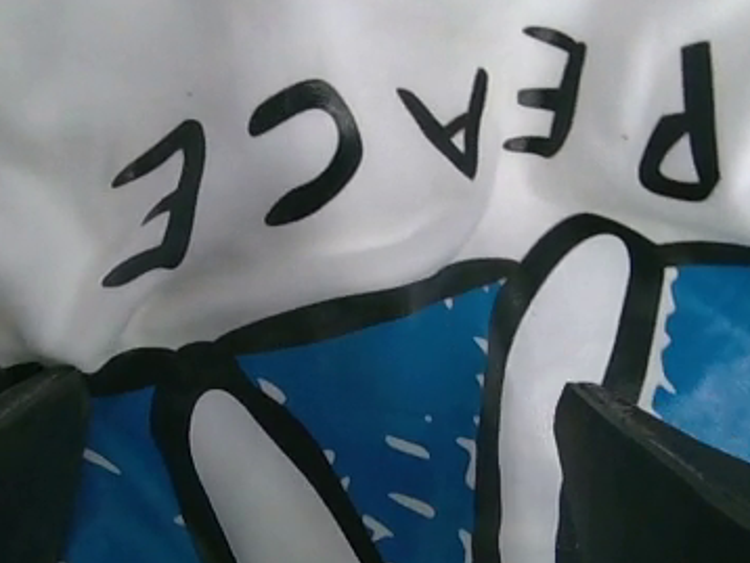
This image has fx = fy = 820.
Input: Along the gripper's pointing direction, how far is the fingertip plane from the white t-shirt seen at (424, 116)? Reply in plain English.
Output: Ignoring sideways offset, the white t-shirt seen at (424, 116) is ahead of the fingertips along the gripper's axis by 1.5 inches.
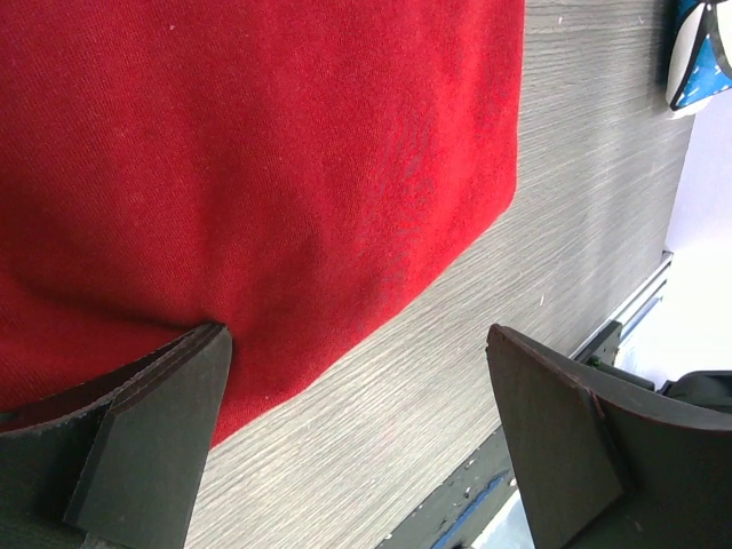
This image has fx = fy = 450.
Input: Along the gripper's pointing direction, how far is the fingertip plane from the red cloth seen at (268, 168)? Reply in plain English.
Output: Ignoring sideways offset, the red cloth seen at (268, 168) is ahead of the fingertips along the gripper's axis by 0.8 inches.
